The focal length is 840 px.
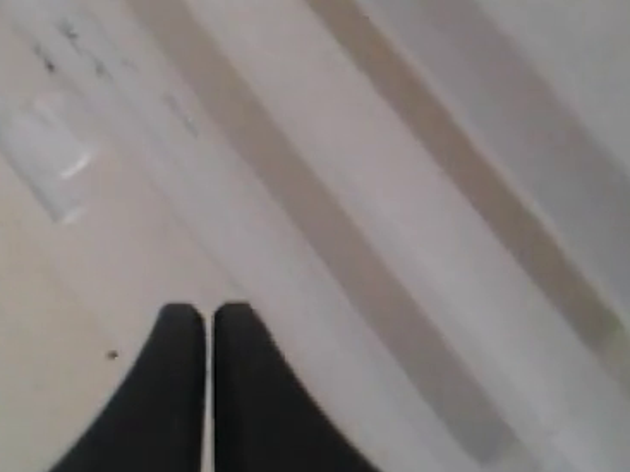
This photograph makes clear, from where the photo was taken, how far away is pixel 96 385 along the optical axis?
0.251m

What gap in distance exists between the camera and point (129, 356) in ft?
0.844

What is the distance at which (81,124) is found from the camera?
10.88 inches

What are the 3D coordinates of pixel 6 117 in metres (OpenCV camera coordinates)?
(-0.101, -0.038, 0.267)

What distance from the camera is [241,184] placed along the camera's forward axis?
289mm

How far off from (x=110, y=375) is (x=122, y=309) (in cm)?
2.0

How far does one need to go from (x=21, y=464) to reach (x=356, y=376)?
0.103 m

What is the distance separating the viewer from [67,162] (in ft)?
0.886

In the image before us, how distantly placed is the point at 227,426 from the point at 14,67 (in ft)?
0.711

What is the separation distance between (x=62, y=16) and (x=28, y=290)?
0.100 metres

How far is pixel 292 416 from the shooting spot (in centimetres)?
8.9

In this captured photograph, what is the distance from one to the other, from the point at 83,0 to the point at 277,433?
24.1 cm

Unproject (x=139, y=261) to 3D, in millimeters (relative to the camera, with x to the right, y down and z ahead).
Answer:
(-56, 8, 268)

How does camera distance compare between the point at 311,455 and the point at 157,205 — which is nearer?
the point at 311,455

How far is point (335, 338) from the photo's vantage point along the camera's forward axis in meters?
0.278

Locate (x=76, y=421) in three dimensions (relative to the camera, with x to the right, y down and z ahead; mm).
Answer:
(-68, 53, 245)

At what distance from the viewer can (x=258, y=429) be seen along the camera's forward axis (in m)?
0.086

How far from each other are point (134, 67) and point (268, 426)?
0.735ft

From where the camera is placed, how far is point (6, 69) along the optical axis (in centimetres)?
27.2
